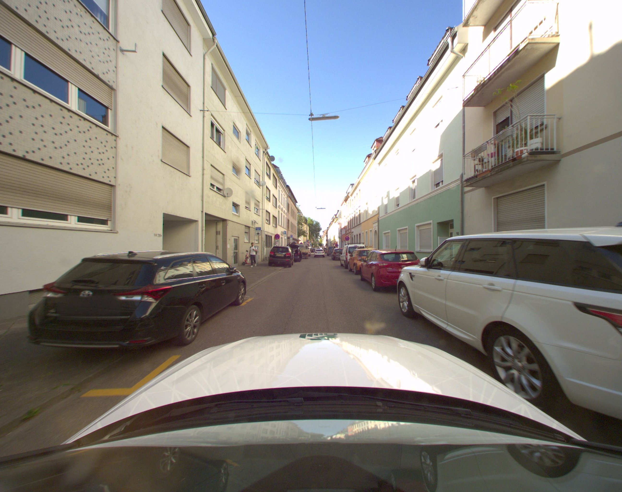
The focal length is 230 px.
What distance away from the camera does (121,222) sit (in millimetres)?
7060

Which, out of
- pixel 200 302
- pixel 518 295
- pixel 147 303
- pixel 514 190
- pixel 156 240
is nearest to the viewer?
pixel 518 295

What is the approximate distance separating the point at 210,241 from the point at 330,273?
323 inches

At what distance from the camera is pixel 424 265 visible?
4.24 metres

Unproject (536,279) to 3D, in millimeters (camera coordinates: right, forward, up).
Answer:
(2061, 2166, -325)

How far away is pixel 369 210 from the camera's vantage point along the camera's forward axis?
27.3 meters

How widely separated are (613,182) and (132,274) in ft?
29.2

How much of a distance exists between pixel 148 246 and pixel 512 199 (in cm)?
1225

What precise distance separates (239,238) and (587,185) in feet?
57.0

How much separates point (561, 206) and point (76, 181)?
39.8 feet

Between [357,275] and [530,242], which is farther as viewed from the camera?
[357,275]

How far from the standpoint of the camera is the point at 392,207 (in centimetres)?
1880

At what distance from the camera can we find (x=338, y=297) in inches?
280

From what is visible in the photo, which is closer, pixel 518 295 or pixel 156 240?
pixel 518 295

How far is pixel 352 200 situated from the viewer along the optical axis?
41474 millimetres

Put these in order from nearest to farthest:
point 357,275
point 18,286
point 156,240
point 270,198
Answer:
point 18,286
point 156,240
point 357,275
point 270,198

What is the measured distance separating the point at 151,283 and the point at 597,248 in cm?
470

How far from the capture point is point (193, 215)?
11.1m

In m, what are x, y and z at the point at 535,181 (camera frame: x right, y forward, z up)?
(6.12, 6.47, 1.74)

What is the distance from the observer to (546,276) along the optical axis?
208 centimetres

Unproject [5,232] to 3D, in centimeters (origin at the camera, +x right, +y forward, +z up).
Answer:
(-593, 445, 24)

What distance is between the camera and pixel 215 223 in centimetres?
1543

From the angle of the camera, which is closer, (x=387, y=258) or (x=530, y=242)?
(x=530, y=242)
